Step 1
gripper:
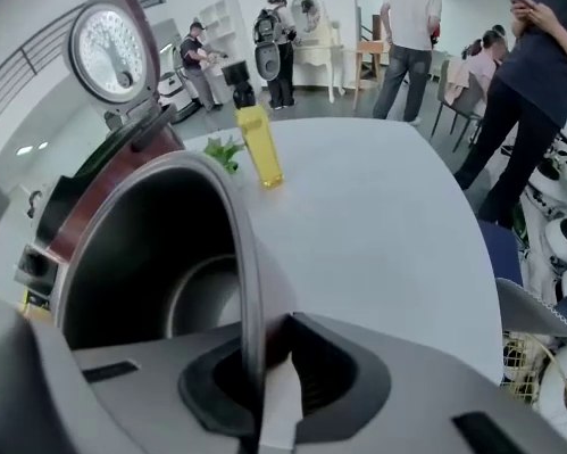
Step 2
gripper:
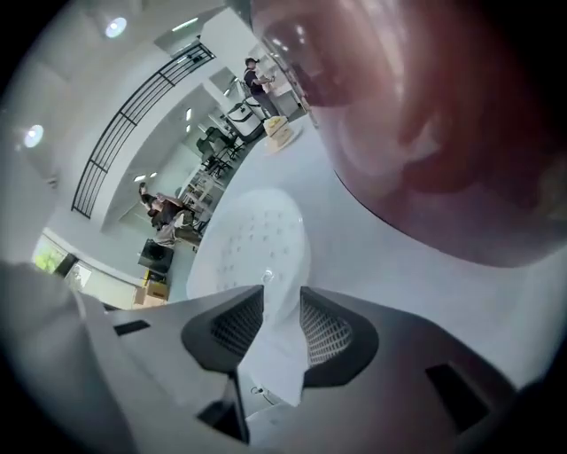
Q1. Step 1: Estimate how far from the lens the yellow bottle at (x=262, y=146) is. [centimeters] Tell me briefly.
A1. I'd estimate 26 cm.

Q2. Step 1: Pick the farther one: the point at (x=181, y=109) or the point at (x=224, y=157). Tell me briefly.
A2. It's the point at (x=181, y=109).

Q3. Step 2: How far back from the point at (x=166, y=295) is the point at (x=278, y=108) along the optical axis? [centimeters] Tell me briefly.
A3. By about 50 cm.

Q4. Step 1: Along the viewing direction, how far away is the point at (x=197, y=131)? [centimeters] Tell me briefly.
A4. It's 260 cm away.

